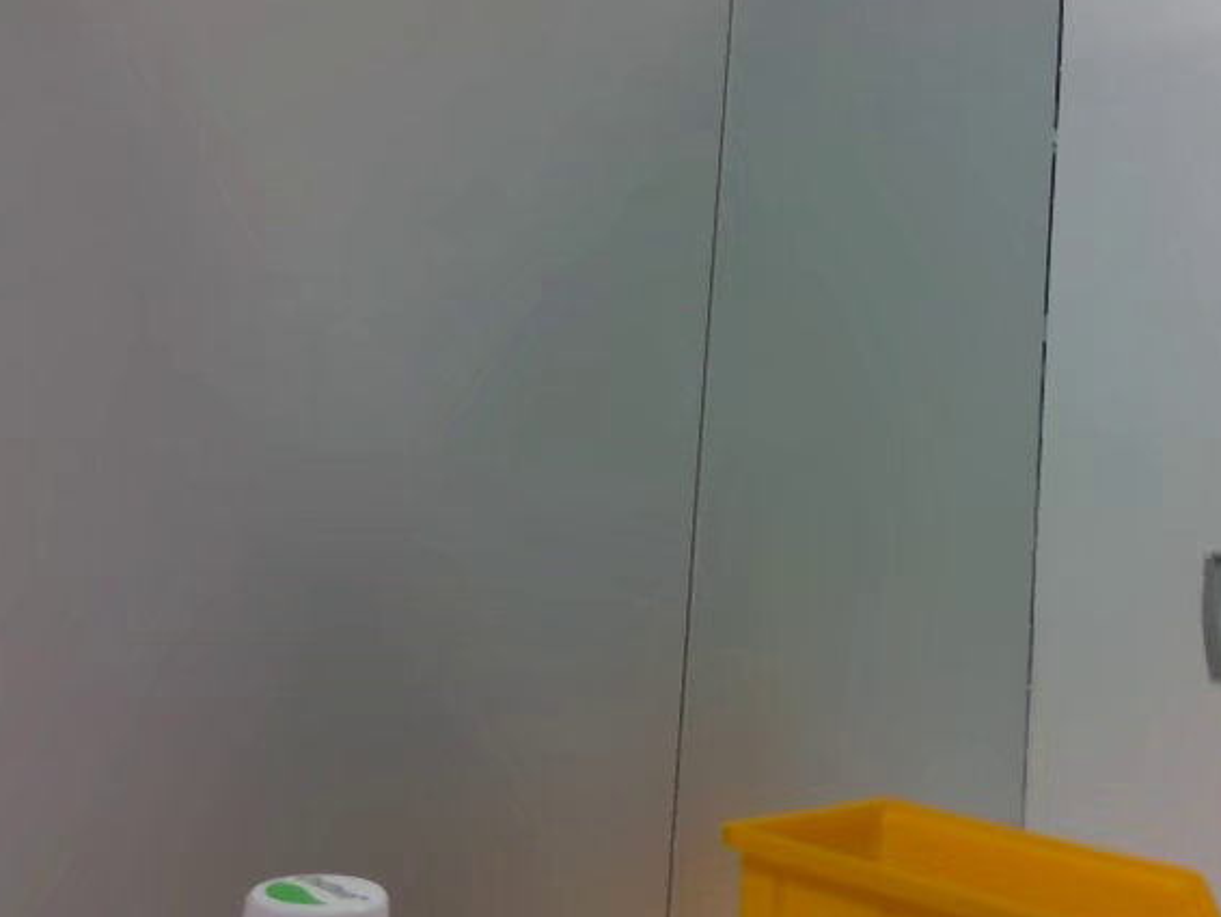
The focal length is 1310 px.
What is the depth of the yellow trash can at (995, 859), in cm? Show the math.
Real size ≈ 19.7 cm
Endpoints: (738, 859), (1146, 859)
Apparent size = 1146 - 738 = 408 px
Depth = focal length · real size / apparent size = 1310 · 19.7 / 408 = 63.3 cm
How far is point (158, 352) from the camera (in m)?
0.49
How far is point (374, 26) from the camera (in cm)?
56.3
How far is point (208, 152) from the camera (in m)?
0.51
